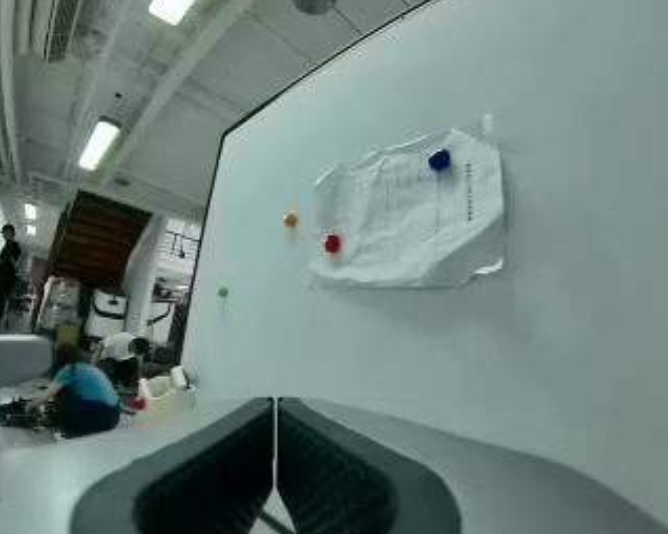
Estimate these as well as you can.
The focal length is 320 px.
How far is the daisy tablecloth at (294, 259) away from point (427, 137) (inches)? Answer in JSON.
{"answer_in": null}
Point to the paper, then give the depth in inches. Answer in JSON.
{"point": [414, 211], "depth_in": 16.9}
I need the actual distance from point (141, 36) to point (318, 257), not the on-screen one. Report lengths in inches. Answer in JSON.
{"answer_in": 85.0}
